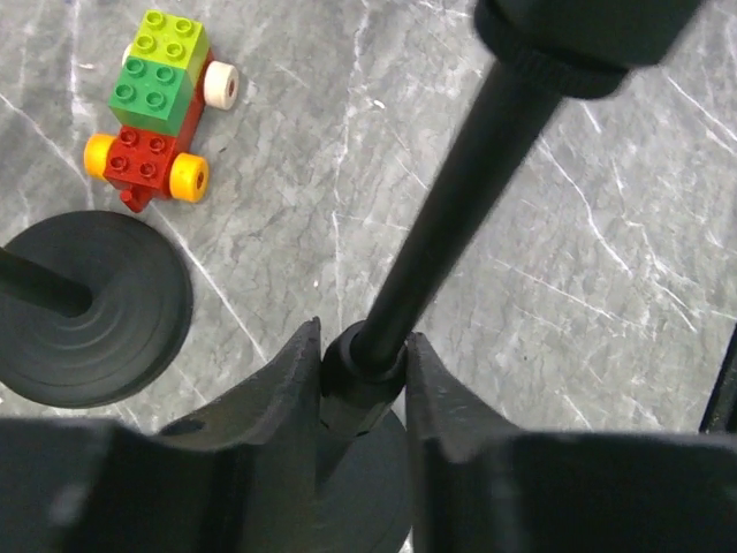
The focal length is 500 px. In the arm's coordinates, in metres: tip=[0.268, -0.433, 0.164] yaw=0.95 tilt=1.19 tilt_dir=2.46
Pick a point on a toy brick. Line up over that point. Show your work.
Toy brick: at (152, 95)
Going straight down, the gripper lands at: (369, 337)
Gap right in the picture ≈ -0.110 m
Gap up in the picture ≈ 0.142 m
Picture right, in the arm's axes = (cos(yaw), sin(yaw)) = (cos(0.95), sin(0.95)) = (0.582, 0.813)
Picture up, in the arm's axes = (-sin(yaw), cos(yaw)) = (-0.813, 0.582)
Move = gap right × picture right + gap up × picture up = -0.110 × (0.582, 0.813) + 0.142 × (-0.813, 0.582) = (-0.179, -0.007) m
New position = tip + move = (0.268, -0.433) + (-0.179, -0.007) = (0.089, -0.440) m
Length of the move = √((-0.179)² + (-0.007)²) = 0.179 m
Lined up before the move (within 0.02 m)? 0.179 ≥ 0.02, so no
